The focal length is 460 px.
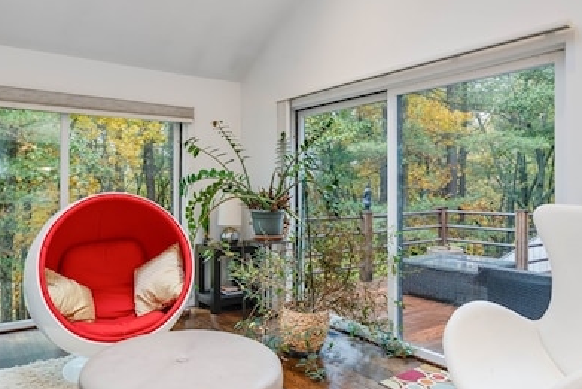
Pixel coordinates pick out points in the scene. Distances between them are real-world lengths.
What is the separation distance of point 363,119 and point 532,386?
2336 millimetres

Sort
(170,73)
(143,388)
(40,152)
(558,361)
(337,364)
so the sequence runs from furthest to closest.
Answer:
(170,73)
(40,152)
(337,364)
(558,361)
(143,388)

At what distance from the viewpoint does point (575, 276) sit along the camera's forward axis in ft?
6.45

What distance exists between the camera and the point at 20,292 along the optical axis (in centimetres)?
347

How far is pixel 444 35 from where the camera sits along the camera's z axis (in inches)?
117

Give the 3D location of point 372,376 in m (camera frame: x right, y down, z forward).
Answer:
(0.49, 1.12, 2.80)

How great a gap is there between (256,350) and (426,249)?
64.7 inches

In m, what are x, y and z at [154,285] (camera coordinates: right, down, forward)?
(-0.89, 0.59, 2.86)

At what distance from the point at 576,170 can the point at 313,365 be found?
1811 millimetres

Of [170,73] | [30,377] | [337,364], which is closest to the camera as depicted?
[30,377]

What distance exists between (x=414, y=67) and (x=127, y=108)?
2.38 m

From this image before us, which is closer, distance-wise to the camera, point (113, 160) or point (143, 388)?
point (143, 388)

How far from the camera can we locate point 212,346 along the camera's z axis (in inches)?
80.0

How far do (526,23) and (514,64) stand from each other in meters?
0.23

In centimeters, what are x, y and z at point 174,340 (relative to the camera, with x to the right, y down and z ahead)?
(-55, 69, 209)

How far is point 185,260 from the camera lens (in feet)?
9.52

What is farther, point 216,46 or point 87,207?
point 216,46

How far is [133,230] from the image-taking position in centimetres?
319

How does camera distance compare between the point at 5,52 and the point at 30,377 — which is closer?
the point at 30,377

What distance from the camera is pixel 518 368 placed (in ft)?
6.23

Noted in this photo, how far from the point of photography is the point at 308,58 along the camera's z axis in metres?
3.95

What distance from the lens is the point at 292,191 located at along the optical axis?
166 inches

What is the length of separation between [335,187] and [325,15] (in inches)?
53.9
